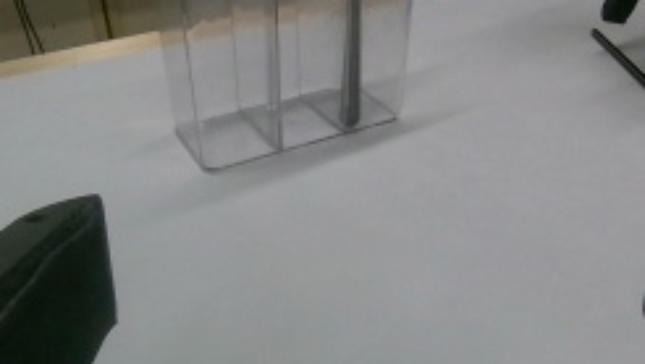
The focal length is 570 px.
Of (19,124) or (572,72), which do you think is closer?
(19,124)

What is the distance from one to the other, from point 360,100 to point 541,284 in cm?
14.2

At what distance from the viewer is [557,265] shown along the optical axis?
24.2cm

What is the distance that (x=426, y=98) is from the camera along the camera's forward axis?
373 mm

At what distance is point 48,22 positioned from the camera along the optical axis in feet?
4.50

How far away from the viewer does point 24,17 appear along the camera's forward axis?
1325 mm

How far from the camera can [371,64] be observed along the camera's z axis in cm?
31.1

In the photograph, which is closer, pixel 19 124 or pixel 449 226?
pixel 449 226

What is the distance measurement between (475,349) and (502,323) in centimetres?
1.8

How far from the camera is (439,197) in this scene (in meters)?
0.28

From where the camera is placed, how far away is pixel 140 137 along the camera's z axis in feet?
1.07

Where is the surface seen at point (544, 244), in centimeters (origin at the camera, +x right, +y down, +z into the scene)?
(9.9, 2.8, 25.4)

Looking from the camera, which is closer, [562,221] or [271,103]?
[562,221]

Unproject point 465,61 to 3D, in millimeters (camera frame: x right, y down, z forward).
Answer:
(106, -90, 422)

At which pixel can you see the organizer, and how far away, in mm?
(284, 40), 277 mm

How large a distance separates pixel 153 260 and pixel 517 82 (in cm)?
27.7

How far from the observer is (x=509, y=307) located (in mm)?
223

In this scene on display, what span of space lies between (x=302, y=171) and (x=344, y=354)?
0.12 m
